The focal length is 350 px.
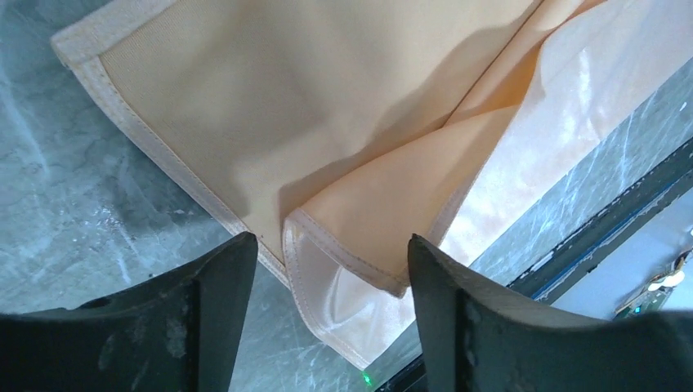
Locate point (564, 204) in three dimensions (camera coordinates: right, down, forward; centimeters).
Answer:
(20.5, 0.6, 32.8)

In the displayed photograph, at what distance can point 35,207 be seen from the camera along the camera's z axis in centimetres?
11.9

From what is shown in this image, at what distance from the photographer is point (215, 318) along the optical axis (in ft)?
0.332

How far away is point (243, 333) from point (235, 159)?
0.109 meters

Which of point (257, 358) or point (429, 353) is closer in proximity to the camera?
point (429, 353)

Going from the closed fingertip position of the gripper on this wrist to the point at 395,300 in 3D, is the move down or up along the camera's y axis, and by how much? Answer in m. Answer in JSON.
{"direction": "down", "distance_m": 0.052}

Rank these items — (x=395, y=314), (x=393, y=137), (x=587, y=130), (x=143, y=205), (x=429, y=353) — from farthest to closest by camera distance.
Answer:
(x=587, y=130) → (x=395, y=314) → (x=393, y=137) → (x=143, y=205) → (x=429, y=353)

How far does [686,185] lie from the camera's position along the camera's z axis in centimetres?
48.4

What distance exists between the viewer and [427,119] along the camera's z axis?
7.45 inches

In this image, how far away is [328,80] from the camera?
14.9 centimetres

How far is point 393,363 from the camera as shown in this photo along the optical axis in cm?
31.6

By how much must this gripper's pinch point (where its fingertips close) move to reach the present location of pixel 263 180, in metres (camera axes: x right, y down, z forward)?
(-0.031, -0.025, 0.009)

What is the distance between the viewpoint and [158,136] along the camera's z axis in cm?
12.7

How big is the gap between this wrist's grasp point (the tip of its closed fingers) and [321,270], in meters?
0.043

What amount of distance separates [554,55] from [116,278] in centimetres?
26.1

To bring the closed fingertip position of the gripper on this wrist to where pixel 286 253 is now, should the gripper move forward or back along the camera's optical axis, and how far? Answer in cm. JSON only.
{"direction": "forward", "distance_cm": 3.3}

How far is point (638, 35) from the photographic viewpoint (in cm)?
24.5

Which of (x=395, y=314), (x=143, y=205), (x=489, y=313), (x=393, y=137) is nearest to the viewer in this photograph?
(x=489, y=313)

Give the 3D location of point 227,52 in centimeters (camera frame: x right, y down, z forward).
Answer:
(-4.2, -5.2, 12.5)

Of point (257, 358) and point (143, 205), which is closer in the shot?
point (143, 205)

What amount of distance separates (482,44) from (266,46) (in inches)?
4.54

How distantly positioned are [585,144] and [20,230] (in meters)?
0.353

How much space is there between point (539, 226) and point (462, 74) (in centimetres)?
20.4

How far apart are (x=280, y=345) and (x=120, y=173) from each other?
14.7 cm

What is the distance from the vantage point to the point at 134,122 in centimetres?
12.1

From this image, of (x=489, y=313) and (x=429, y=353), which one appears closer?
(x=489, y=313)

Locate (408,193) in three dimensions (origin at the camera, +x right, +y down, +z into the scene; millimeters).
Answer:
(29, -2, 163)
